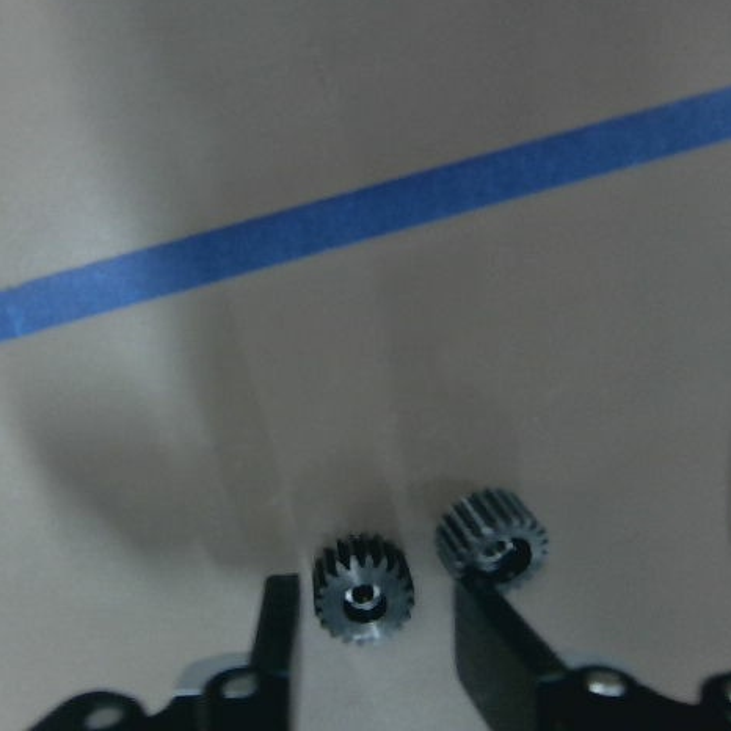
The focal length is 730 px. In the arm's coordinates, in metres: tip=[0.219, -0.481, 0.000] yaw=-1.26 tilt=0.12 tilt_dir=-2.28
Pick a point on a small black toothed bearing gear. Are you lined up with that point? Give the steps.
Small black toothed bearing gear: at (363, 585)
Where the gripper would land: (383, 618)
Error right in the picture ≈ -0.005 m
Error up in the picture ≈ 0.009 m
Picture right, in the arm's axes = (cos(yaw), sin(yaw)) = (cos(-1.26), sin(-1.26)) = (0.306, -0.952)
Picture up, in the arm's axes = (-sin(yaw), cos(yaw)) = (0.952, 0.306)
Move = error right × picture right + error up × picture up = -0.005 × (0.306, -0.952) + 0.009 × (0.952, 0.306) = (0.007, 0.008) m
New position = tip + move = (0.219, -0.481) + (0.007, 0.008) = (0.226, -0.473) m
Distance to move = √(0.007² + 0.008²) = 0.011 m
Lined up (within 0.02 m)? 0.011 < 0.02, so yes
